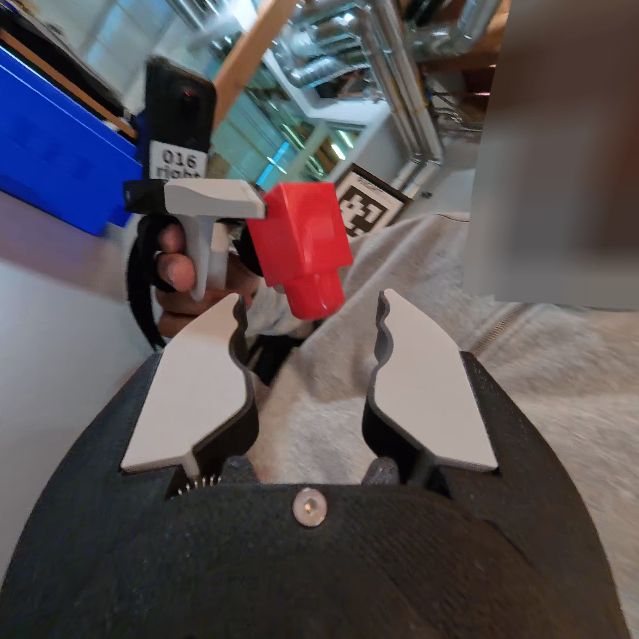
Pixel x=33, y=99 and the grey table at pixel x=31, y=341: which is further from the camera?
Pixel x=33, y=99
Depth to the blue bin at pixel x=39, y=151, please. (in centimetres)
~26.7 cm
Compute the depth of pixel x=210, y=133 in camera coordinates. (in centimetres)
~21.2 cm
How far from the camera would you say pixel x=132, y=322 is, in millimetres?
~249 mm
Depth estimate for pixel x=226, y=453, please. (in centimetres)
~6.9 cm
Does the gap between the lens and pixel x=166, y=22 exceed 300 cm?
Yes
